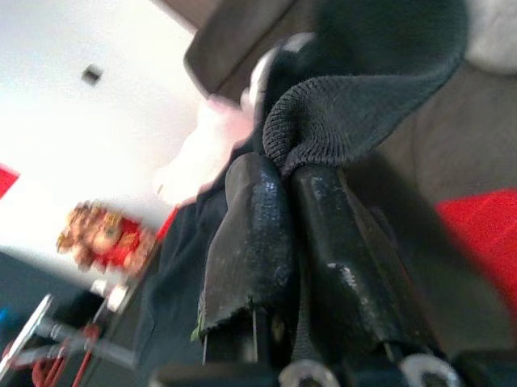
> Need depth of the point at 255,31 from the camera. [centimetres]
88.0 centimetres.
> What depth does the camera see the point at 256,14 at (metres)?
0.855 metres.
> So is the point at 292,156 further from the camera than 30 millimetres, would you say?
Yes.
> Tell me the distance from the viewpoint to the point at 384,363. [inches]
2.5 inches.
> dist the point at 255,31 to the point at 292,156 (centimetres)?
90.4 centimetres.
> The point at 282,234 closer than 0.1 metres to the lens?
Yes.
